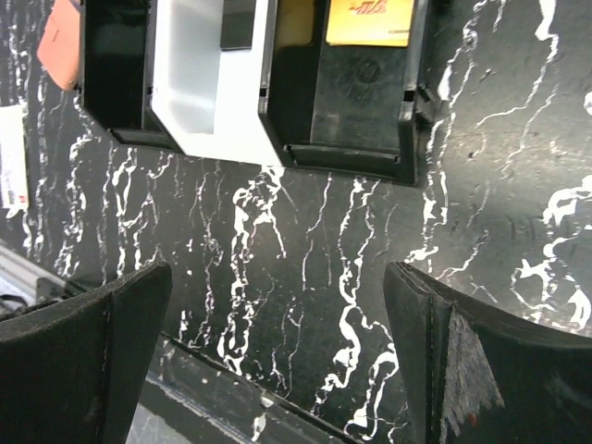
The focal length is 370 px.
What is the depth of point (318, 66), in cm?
33.5
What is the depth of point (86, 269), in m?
0.555
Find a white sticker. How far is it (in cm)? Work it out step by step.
Location: (11, 157)
Edge pixels: (14, 105), (14, 211)
Span in the image = 211 − 105 = 106 px
Real span ≈ 18.1 cm
Depth = focal length × real span ÷ span in the image = 370 × 18.1 ÷ 106 = 63.2 cm
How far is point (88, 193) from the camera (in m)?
0.535
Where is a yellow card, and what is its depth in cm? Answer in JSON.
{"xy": [370, 20], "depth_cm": 30.3}
